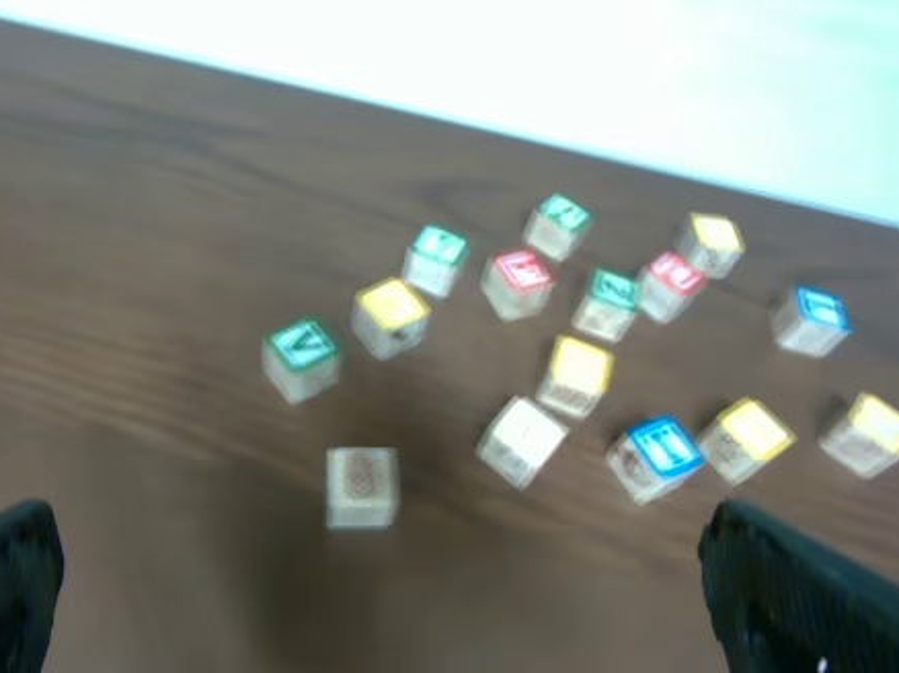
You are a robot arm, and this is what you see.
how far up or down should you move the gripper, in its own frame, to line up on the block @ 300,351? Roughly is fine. 4 in down
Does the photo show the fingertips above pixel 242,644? yes
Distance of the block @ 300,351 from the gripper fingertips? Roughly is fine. about 11 in
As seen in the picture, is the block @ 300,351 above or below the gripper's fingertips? above
